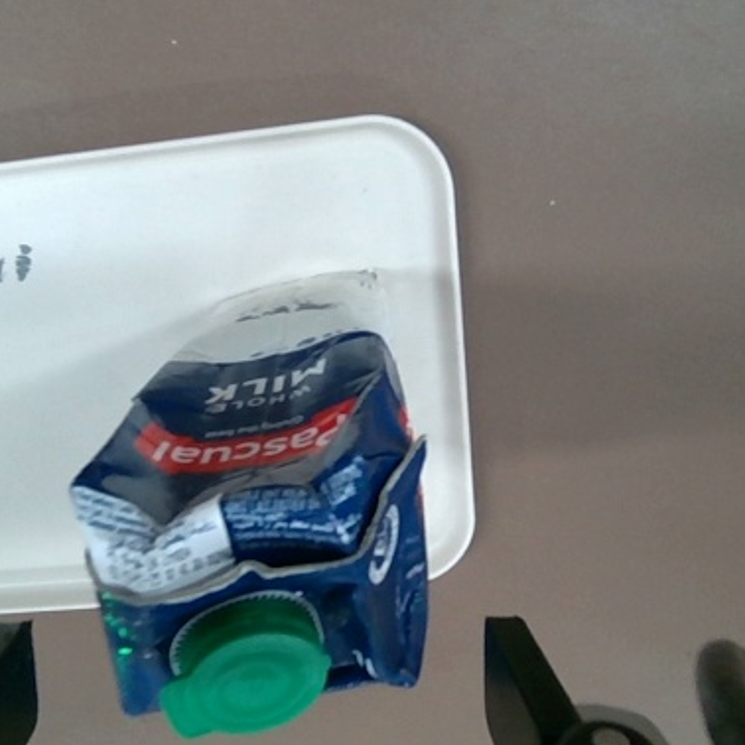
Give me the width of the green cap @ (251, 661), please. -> 3.3 cm
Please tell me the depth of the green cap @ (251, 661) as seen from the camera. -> 15.0 cm
